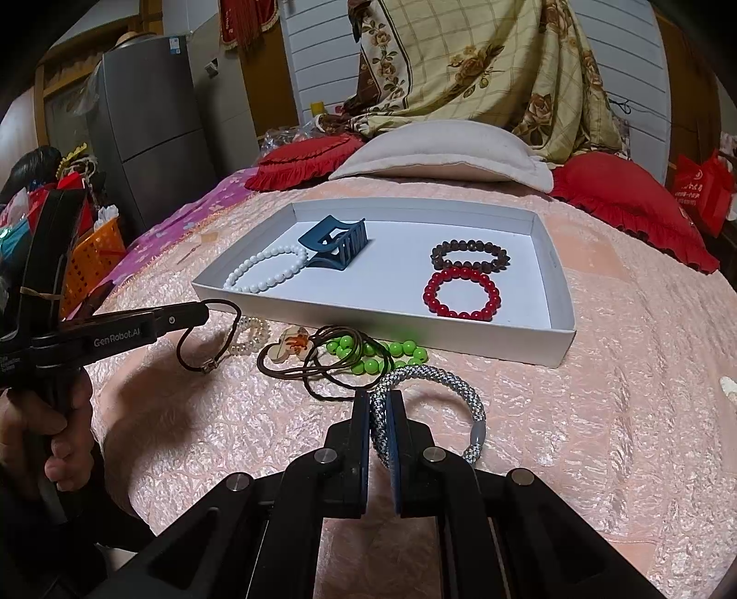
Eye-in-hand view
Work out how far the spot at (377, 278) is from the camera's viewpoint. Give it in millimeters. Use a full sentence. The spot at (377, 278) appears at a camera distance of 259mm.
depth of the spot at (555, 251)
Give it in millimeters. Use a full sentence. In this image, the depth of the spot at (555, 251) is roughly 209mm.
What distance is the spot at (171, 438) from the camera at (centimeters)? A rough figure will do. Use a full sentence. Relative to the camera, the spot at (171, 438) sits at a depth of 16cm.
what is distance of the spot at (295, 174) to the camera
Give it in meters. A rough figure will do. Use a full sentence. The distance between the lens and the spot at (295, 174) is 0.55m.
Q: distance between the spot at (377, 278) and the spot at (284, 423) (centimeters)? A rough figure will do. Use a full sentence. Going straight from the spot at (377, 278) to the spot at (284, 423) covers 15cm.
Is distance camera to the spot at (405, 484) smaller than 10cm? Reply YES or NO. YES
